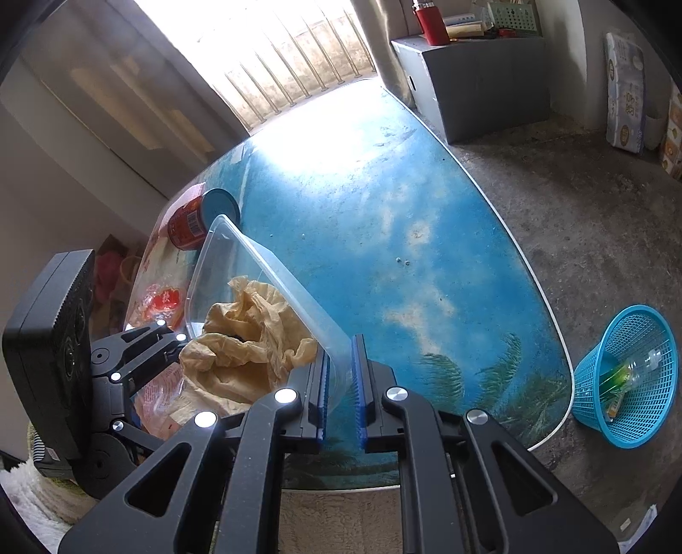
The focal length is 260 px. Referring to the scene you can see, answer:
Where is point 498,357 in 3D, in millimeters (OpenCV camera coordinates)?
(98, 46, 135)

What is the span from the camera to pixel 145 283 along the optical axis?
1.334 feet

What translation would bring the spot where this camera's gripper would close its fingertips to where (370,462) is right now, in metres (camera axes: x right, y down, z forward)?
(0.020, 0.079, 0.011)

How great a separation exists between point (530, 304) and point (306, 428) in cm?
15.3

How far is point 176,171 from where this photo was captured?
1074 mm

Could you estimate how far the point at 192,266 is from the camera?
13.09 inches

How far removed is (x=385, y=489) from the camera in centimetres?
12.7

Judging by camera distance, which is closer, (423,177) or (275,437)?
(275,437)

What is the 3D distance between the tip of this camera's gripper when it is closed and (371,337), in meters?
0.06

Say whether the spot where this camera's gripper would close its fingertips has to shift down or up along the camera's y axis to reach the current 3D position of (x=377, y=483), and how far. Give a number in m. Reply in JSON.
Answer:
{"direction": "down", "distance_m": 0.092}

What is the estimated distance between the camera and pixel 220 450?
0.201 ft

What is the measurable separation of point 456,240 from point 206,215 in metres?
0.25

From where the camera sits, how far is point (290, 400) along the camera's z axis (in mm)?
76

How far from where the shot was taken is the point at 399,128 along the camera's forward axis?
0.889ft

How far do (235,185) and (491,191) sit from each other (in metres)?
0.76

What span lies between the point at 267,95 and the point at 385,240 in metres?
2.22

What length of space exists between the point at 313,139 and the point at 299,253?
0.684 ft

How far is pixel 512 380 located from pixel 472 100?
3.259ft

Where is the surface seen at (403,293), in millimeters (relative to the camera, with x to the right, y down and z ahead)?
(47, 8, 183)

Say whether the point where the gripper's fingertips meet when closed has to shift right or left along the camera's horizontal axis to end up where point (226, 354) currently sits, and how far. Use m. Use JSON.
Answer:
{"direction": "left", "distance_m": 0.074}

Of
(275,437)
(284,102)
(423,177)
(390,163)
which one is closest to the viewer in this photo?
(275,437)

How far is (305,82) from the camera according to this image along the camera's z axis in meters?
1.66

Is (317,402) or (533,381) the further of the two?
(533,381)

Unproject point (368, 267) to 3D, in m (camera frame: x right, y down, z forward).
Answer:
(0.024, -0.012, 0.206)

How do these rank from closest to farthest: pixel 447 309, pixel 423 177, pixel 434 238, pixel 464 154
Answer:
1. pixel 447 309
2. pixel 434 238
3. pixel 423 177
4. pixel 464 154

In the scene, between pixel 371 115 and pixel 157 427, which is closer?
pixel 157 427

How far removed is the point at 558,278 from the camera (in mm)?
516
